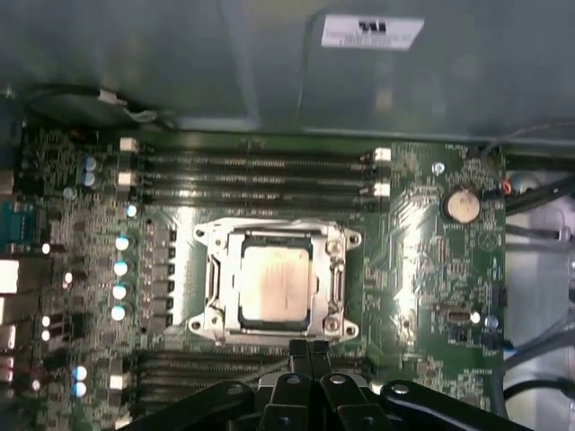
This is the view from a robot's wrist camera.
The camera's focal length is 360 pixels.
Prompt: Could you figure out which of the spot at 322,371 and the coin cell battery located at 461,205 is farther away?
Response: The coin cell battery located at 461,205

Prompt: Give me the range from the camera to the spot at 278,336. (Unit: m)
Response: ~0.213 m

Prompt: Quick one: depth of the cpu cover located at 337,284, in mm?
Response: ~213 mm

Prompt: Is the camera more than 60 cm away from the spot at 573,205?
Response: No

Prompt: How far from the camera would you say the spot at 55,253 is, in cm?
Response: ~21.5 cm

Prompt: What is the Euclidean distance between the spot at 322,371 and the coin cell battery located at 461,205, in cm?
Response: ~14.5 cm

